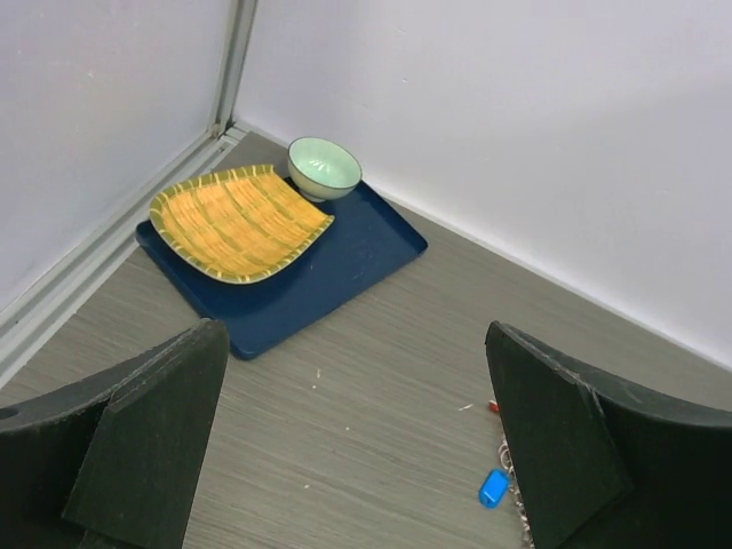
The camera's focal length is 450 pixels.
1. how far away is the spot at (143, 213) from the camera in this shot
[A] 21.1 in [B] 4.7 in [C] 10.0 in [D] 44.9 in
[A]
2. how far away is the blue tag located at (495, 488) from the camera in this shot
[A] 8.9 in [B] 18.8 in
[B]
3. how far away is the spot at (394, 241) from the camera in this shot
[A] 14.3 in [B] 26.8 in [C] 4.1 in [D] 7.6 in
[B]
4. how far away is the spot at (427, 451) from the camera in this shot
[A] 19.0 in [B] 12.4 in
[A]
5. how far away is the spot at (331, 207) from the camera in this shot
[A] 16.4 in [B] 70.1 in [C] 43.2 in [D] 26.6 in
[D]
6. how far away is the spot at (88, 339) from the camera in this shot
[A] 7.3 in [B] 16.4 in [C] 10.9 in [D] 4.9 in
[B]
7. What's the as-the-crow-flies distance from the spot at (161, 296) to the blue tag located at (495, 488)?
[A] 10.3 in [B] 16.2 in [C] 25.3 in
[B]
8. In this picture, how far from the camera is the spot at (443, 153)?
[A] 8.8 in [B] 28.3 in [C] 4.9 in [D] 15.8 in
[B]
